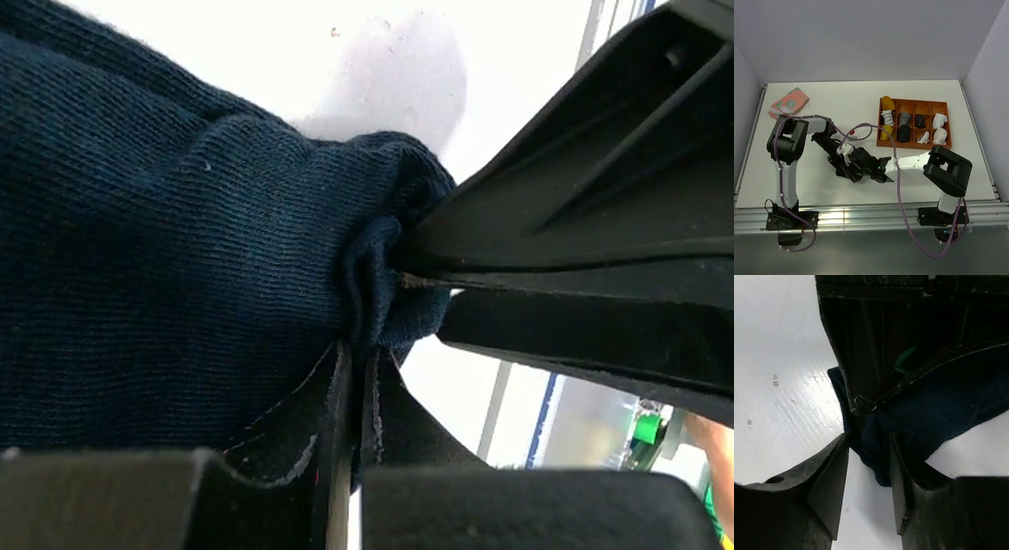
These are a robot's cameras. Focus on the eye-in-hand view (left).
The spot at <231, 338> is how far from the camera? The depth is 11.2 centimeters.
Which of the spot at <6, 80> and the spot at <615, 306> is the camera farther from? The spot at <615, 306> lies farther out.
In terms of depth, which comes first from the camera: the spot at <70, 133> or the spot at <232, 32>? Should be the spot at <70, 133>.
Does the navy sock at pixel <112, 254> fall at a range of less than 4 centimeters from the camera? nope
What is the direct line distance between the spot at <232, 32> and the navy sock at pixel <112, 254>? I get 4.7 centimeters.
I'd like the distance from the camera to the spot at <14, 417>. It's about 8.2 centimeters away.
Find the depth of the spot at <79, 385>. Its depth is about 8.8 centimeters.
